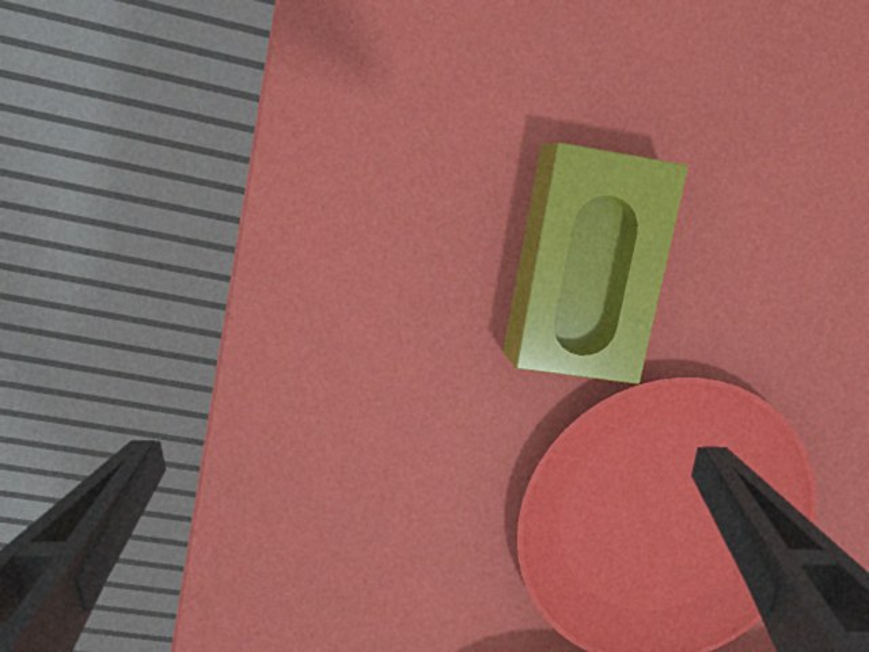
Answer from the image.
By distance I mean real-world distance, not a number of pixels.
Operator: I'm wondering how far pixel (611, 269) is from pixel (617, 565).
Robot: 5.5 inches
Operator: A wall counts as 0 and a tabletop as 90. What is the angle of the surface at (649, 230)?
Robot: 90°
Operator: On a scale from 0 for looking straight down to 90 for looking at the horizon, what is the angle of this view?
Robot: 14°
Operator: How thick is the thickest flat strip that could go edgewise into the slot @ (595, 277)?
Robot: 1.0 inches
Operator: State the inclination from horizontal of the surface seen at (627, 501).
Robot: 0°
